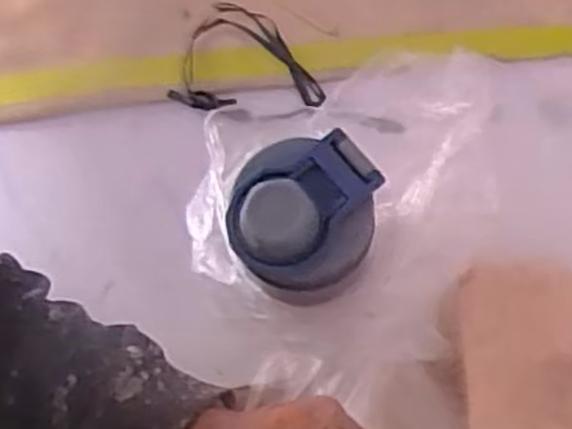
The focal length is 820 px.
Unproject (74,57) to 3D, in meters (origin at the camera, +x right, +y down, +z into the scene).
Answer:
(-0.167, -0.125, 0.668)

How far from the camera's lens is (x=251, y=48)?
66.0 centimetres

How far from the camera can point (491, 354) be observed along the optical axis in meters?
0.554

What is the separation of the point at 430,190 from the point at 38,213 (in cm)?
33.8

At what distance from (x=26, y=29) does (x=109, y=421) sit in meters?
0.377

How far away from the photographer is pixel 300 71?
65.7 cm

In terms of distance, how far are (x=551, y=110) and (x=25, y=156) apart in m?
0.419

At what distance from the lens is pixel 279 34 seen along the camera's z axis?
66.3 centimetres

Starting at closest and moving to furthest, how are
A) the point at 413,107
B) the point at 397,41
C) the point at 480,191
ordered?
the point at 480,191
the point at 413,107
the point at 397,41

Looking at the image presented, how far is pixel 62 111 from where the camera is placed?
664 millimetres

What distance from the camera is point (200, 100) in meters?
0.654

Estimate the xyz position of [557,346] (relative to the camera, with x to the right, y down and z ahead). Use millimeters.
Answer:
(190, 93, 564)

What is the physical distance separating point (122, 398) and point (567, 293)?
0.317 m

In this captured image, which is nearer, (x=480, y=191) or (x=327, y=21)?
(x=480, y=191)

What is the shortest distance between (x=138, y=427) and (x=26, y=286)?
0.379 feet

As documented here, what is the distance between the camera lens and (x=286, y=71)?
65.8cm

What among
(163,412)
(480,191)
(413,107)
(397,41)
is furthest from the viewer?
(397,41)

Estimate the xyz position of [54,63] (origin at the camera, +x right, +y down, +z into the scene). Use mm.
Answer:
(-182, -119, 666)

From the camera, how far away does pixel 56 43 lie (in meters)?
0.673

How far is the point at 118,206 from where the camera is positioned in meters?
0.658

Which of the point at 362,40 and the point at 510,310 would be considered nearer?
the point at 510,310

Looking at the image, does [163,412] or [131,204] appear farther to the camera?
[131,204]

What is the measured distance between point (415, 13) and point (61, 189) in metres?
0.321
